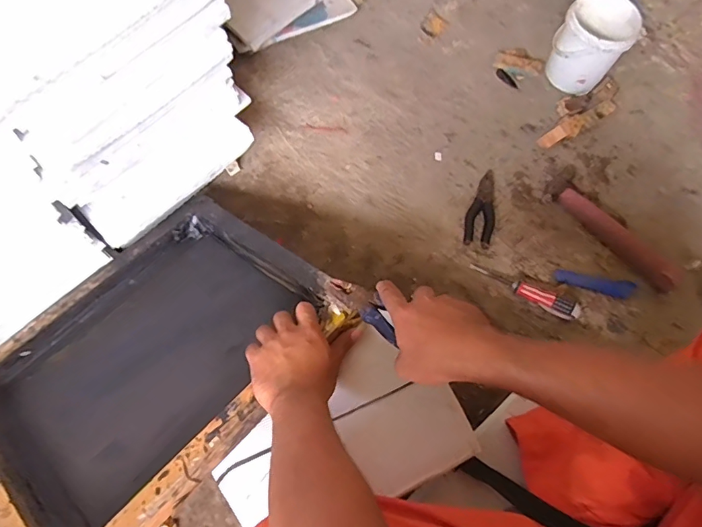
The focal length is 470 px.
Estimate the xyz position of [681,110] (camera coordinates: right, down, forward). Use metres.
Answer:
(0.605, -0.275, 0.893)

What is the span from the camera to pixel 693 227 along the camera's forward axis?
32.33 inches

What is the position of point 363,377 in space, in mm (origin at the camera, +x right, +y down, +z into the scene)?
(14, 140, 556)

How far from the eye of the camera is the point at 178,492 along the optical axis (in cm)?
46.1

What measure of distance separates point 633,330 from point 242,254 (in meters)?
0.620

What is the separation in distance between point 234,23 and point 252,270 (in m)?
0.456

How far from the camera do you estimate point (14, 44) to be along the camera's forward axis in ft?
1.547

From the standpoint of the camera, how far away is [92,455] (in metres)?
0.532

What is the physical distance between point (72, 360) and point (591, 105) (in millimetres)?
945

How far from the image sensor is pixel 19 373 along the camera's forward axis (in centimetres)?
59.4

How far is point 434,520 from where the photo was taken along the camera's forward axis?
0.416 m

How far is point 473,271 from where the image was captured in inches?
30.05

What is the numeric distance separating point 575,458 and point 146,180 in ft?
2.176

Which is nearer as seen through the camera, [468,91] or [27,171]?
[27,171]

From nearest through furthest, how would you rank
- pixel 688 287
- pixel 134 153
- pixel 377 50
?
pixel 134 153, pixel 688 287, pixel 377 50

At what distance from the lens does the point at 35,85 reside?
451 millimetres

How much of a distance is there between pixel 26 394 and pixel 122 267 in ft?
0.670

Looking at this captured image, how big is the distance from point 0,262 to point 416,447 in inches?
22.39

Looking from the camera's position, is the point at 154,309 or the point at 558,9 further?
the point at 558,9

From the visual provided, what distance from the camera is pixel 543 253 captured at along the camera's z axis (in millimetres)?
785

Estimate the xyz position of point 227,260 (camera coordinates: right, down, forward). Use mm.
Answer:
(-182, -1, 689)

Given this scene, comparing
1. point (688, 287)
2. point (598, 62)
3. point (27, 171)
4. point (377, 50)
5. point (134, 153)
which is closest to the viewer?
point (27, 171)

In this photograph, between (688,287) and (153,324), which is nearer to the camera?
(153,324)
